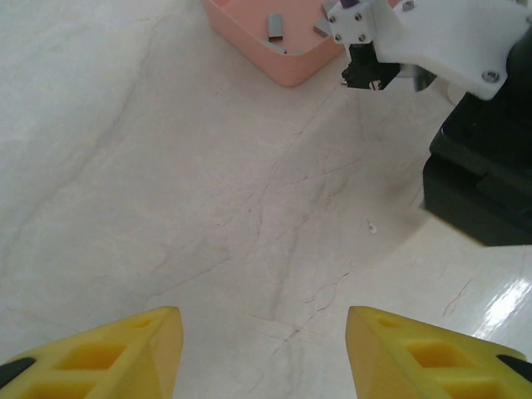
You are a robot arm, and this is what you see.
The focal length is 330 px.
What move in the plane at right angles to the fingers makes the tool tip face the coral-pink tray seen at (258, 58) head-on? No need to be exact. Left: 0 centimetres, up: 6 centimetres.
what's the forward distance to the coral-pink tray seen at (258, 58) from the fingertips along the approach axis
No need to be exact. ~22 centimetres.
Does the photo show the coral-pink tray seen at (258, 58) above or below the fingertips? Above.
